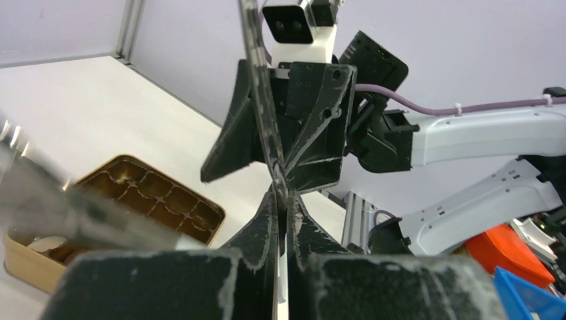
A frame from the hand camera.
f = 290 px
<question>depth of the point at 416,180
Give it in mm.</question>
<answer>741 mm.</answer>
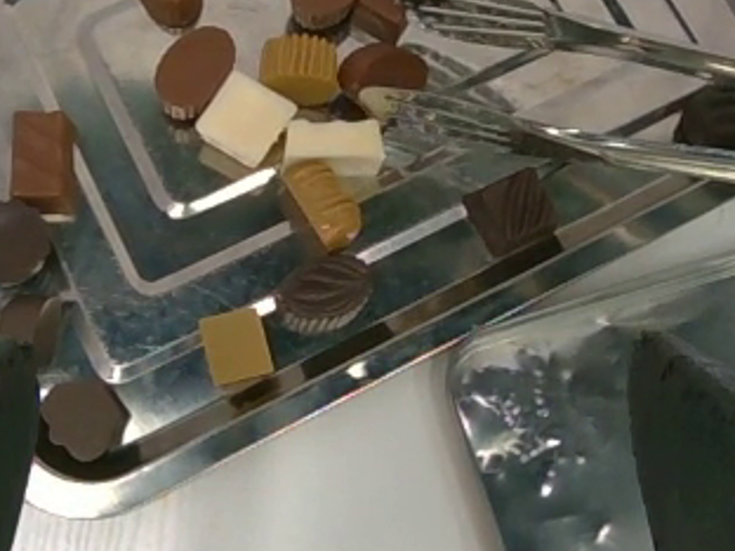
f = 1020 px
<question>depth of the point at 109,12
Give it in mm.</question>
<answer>380 mm.</answer>
